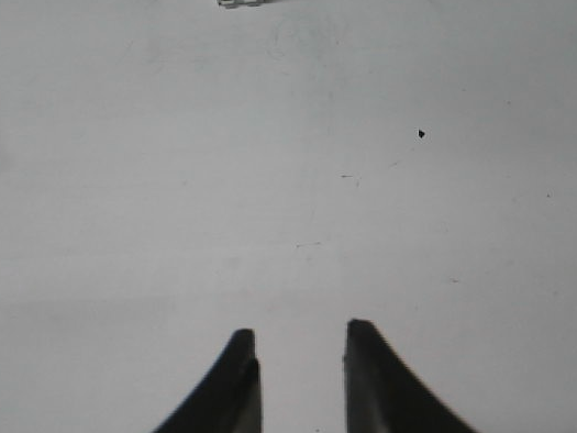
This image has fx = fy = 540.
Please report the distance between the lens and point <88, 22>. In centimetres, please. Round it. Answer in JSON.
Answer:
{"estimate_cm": 42}
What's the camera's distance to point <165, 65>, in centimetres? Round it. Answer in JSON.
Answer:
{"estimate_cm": 40}
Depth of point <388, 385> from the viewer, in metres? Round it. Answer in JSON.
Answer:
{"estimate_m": 0.09}
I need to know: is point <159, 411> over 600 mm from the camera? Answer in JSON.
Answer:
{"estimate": false}
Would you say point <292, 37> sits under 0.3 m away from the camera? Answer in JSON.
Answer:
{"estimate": false}
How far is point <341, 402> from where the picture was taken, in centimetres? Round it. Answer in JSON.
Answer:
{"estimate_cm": 30}
